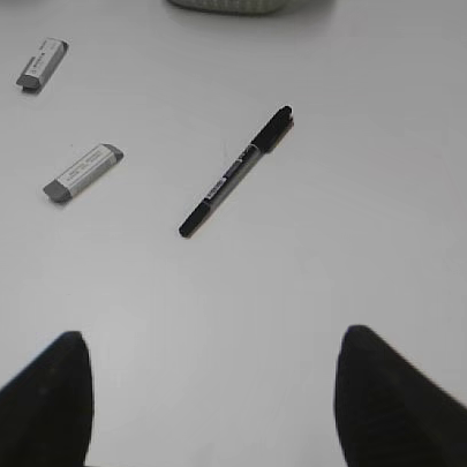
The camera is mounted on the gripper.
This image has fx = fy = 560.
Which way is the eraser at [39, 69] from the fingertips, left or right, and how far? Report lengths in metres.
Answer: 0.136m to the left
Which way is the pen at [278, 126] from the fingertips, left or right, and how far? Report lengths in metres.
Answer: 0.053m to the right
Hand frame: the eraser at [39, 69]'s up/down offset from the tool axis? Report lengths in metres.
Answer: 0.020m up
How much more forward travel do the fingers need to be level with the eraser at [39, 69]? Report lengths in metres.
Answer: 0.384m
